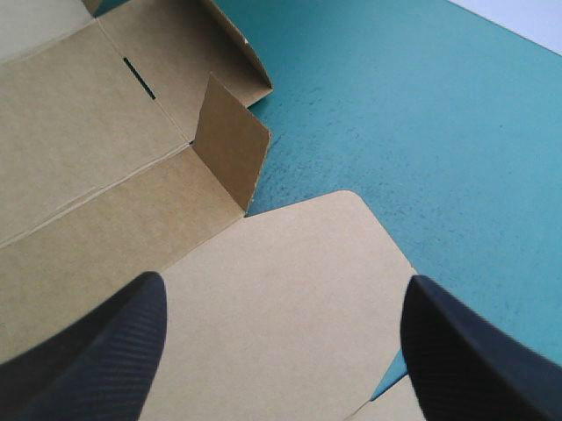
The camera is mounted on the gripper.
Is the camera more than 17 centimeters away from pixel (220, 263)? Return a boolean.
true

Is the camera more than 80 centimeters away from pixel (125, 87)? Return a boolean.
false

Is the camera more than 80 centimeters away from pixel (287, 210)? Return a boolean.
false

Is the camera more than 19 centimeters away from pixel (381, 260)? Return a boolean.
true

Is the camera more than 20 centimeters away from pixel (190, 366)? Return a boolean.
true

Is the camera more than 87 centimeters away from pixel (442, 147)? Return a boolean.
false

